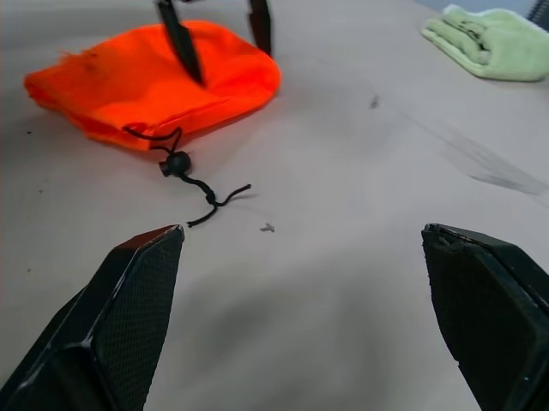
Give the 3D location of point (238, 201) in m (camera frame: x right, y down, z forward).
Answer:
(-0.021, -0.003, 0.222)

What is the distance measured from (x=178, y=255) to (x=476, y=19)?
56.5 cm

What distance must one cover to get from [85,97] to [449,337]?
27.0cm

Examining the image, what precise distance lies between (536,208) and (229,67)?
279 mm

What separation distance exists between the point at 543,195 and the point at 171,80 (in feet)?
1.051

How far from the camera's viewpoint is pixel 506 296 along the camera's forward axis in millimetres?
63

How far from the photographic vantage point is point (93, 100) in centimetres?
24.6

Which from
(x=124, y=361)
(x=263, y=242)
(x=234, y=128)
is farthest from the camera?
(x=234, y=128)

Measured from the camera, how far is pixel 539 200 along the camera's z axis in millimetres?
268

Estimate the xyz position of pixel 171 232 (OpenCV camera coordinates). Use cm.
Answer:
(-2.7, 0.7, 9.3)

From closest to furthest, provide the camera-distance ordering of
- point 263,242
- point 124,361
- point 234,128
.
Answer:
point 124,361 → point 263,242 → point 234,128

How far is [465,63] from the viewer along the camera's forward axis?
445 millimetres

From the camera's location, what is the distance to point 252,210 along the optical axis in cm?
21.8

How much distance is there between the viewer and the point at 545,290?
0.199 feet

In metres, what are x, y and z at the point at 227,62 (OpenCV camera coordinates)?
(-0.038, -0.131, 0.305)

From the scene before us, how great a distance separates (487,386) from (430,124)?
1.014 ft

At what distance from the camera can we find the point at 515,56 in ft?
1.379

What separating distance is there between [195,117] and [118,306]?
0.691 feet

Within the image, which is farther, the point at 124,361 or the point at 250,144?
the point at 250,144

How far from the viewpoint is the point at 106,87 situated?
25.5 centimetres

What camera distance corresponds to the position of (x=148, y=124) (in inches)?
9.20

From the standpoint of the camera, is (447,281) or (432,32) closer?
(447,281)
